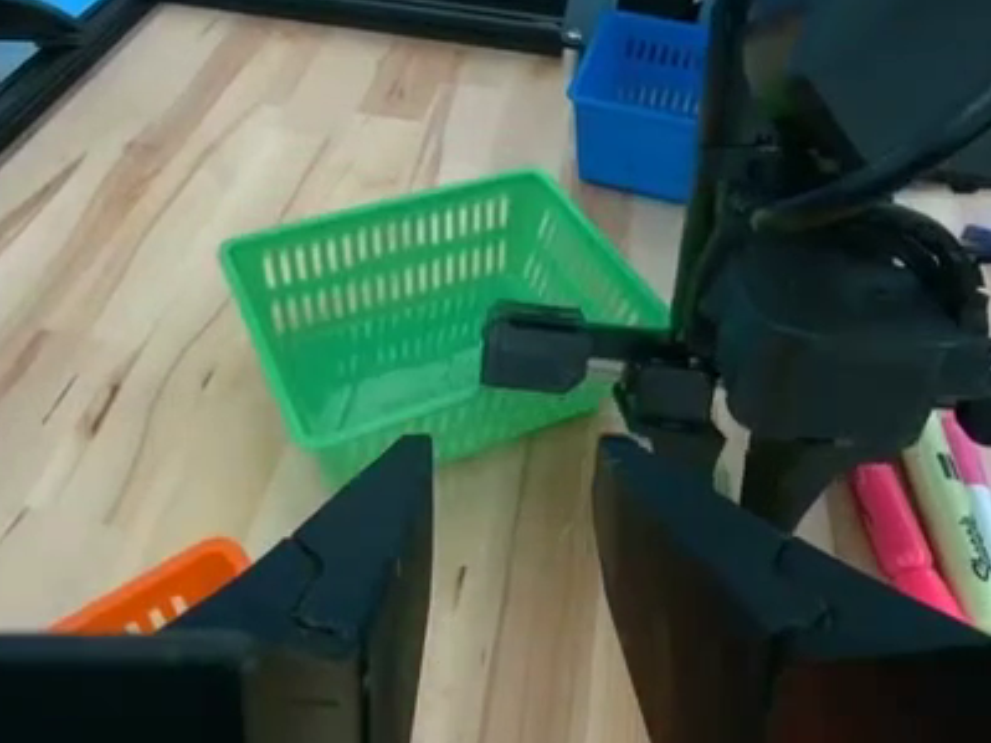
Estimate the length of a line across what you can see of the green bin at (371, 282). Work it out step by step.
Physical span ≈ 10.5 cm
Edge pixels: (420, 191), (484, 446)
Apparent span = √((484 − 420)² + (446 − 191)²) = 263 px
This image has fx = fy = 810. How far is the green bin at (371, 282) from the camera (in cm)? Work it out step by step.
Distance = focal length × physical span / apparent span = 810 × 10.5 / 263 = 32.3 cm
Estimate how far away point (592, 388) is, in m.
0.331
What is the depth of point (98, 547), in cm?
29.5
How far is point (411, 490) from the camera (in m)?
0.087
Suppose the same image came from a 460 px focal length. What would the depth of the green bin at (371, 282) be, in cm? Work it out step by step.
Distance = focal length × physical span / apparent span = 460 × 10.5 / 263 = 18.4 cm
